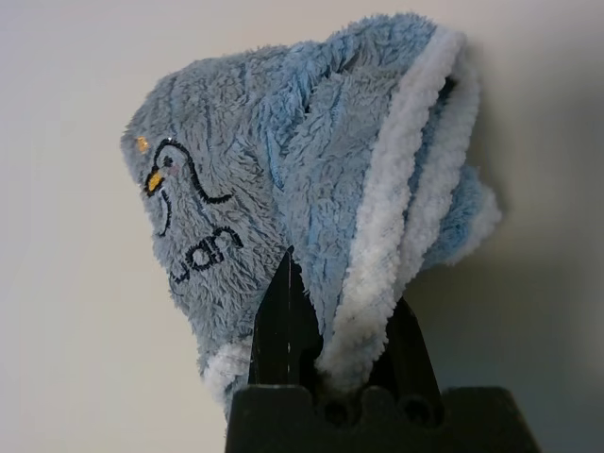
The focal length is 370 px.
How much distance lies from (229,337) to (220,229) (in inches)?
1.29

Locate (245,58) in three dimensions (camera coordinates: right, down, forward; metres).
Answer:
(-0.017, -0.055, 0.121)

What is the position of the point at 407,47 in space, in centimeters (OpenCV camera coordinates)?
(3.2, -5.1, 10.5)

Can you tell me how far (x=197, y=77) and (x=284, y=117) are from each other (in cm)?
3.6

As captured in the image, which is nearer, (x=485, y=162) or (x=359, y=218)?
(x=359, y=218)

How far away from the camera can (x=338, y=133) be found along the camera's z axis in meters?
0.100

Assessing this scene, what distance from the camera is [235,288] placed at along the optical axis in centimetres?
11.3

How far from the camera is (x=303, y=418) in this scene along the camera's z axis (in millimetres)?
60

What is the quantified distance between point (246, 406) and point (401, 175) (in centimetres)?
6.0

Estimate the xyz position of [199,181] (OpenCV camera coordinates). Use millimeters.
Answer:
(-31, -14, 118)

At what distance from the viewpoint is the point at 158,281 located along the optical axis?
17.5cm

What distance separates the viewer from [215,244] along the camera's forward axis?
11.6 cm

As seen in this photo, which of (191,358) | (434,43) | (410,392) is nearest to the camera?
(410,392)

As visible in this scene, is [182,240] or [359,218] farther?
[182,240]

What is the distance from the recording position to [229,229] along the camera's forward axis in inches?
4.51

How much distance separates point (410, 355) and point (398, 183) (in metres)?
0.038

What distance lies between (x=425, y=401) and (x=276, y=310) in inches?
1.53

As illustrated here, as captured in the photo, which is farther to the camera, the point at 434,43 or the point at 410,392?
the point at 434,43

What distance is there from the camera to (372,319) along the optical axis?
0.263 ft

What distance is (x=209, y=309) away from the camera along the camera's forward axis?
115 mm

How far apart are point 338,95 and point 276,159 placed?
0.083 feet

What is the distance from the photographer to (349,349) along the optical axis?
79mm

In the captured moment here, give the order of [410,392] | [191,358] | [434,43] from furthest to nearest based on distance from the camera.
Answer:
[191,358], [434,43], [410,392]
